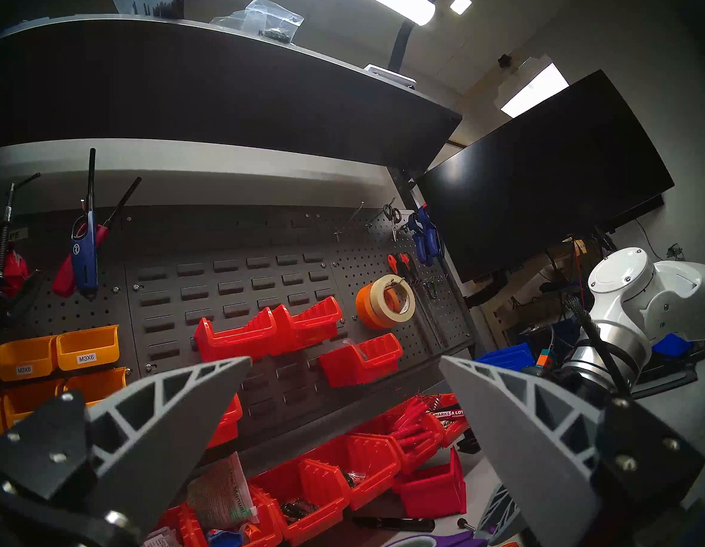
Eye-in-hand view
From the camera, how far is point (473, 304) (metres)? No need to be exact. 1.00 meters
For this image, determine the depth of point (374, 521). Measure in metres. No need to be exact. 0.45 meters
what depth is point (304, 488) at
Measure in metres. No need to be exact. 0.45 meters
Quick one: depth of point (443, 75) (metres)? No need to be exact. 2.31 meters
